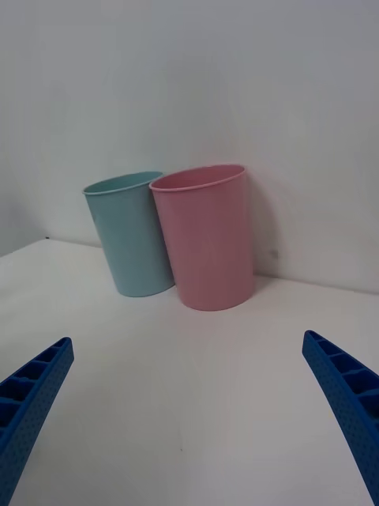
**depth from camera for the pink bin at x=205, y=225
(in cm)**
Roughly 47.8 cm from the viewpoint.

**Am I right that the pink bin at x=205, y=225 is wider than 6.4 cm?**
yes

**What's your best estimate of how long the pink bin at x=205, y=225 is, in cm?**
26.6 cm end to end.

